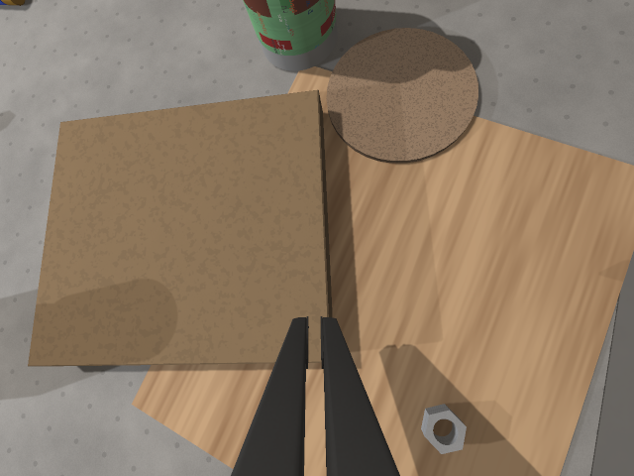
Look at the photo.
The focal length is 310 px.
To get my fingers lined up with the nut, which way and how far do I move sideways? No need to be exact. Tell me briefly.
Probably 7 cm to the right.
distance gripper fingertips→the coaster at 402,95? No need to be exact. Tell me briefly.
Close to 16 cm.
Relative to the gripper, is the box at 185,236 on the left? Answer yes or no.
Yes
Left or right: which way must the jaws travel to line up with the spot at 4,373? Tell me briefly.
Confirmed: left.
